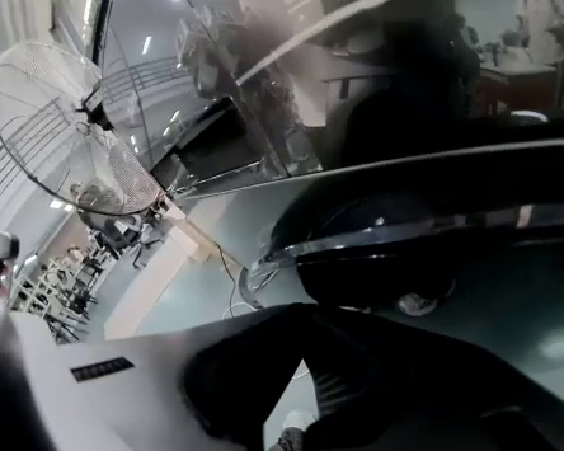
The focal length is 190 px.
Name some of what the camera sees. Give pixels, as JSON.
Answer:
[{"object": "round door", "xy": [497, 258]}]

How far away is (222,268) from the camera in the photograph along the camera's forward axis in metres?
1.331

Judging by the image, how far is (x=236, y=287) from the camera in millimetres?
1129

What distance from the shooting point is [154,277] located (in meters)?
1.885

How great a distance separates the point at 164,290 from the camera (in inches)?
63.05

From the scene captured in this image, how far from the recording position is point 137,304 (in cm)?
170.3

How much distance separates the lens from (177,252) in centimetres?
195.6

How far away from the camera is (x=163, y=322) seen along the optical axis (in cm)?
129.6

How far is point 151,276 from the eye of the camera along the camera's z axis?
1.939 meters

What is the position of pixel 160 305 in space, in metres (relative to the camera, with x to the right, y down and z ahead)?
(-1.026, 0.681, 1.466)
